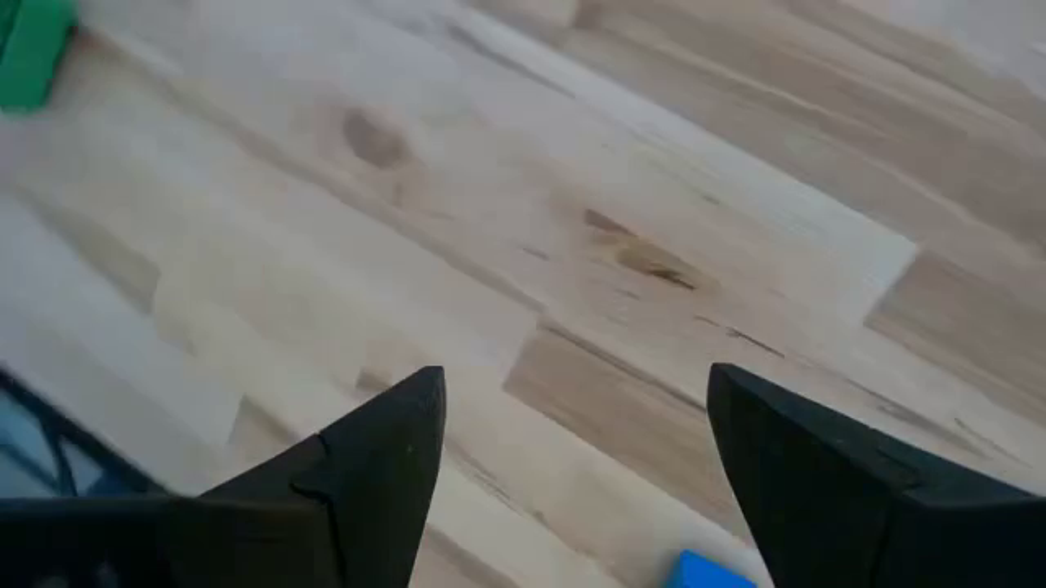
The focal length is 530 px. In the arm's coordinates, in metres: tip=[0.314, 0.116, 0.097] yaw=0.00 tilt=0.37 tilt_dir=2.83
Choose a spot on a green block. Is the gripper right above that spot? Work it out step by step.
Green block: at (35, 48)
Where the gripper would land: (654, 280)
Gap right in the picture ≈ -0.295 m
Gap up in the picture ≈ 0.098 m
Picture right, in the arm's axes = (cos(yaw), sin(yaw)) = (cos(0.00), sin(0.00)) = (1.000, 0.000)
Picture up, in the arm's axes = (-sin(yaw), cos(yaw)) = (0.000, 1.000)
Move = gap right * picture right + gap up * picture up = -0.295 * (1.000, 0.000) + 0.098 * (0.000, 1.000) = (-0.295, 0.098) m
New position = tip + move = (0.314, 0.116) + (-0.295, 0.098) = (0.019, 0.214) m
Distance to move = sqrt((-0.295)^2 + 0.098^2) = 0.311 m
Lined up (within 0.02 m)? 0.311 >= 0.02, so no
